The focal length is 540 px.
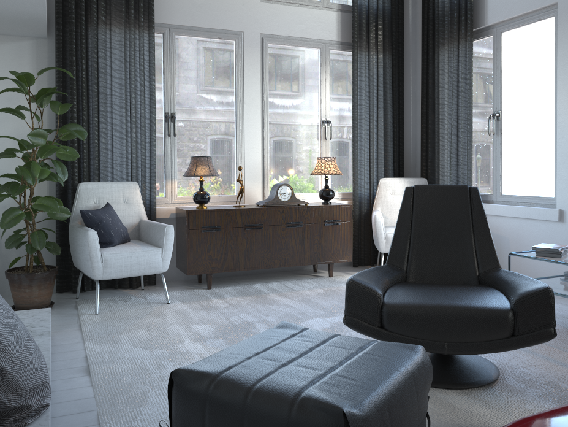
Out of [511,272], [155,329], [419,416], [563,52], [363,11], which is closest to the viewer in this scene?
[419,416]

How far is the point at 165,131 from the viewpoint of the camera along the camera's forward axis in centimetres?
438

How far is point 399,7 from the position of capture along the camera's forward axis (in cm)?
506

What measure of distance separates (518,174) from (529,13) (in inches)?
48.8

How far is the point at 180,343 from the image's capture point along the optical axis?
2856mm

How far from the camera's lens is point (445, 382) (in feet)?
7.39

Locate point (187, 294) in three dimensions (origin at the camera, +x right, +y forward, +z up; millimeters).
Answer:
(-703, 3995, -583)

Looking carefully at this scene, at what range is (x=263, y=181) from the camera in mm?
4754

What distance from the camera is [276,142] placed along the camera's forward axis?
4794 millimetres

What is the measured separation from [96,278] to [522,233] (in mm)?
3120

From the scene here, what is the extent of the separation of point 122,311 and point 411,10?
388 cm

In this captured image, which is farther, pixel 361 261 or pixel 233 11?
pixel 361 261

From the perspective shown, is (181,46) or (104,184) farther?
(181,46)

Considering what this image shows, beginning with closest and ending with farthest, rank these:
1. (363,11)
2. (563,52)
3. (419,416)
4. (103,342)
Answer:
1. (419,416)
2. (103,342)
3. (563,52)
4. (363,11)

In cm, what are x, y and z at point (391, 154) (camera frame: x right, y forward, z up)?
(102, 508, 56)

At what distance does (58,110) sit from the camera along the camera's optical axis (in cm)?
340

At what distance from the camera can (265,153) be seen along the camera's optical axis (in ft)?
15.5

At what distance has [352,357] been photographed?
156cm

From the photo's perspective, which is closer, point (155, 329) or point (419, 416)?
point (419, 416)

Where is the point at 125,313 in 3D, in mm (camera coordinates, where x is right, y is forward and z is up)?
(-1004, 3493, -628)

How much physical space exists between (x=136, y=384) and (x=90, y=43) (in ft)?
8.99

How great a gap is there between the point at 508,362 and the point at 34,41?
3.76 metres

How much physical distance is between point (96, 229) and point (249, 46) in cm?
206
